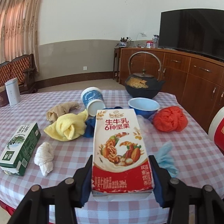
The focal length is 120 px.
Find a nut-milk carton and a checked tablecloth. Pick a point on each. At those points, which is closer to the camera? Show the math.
Nut-milk carton: at (120, 149), depth ≈ 11.1 cm
Checked tablecloth: at (193, 150), depth ≈ 23.6 cm
Comparison: 11.1 < 23.6
Closer: nut-milk carton
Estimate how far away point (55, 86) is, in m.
2.205
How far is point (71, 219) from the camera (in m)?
0.043
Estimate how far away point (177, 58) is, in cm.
104.3
